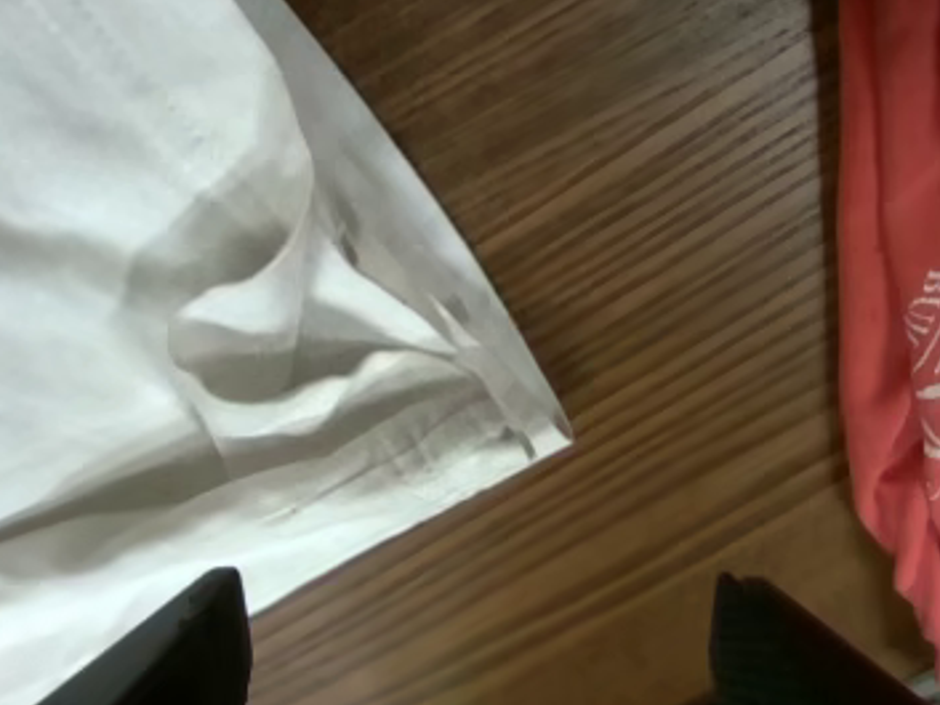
Could you tell me how far to the left or right the white fabric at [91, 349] is from the fingers (meters)? No need to be exact.
0.09 left
Ignoring left-right and up-down, how far ahead of the fingers along the gripper's axis is the white fabric (meters)? No need to be exact. Digits only.
0.09
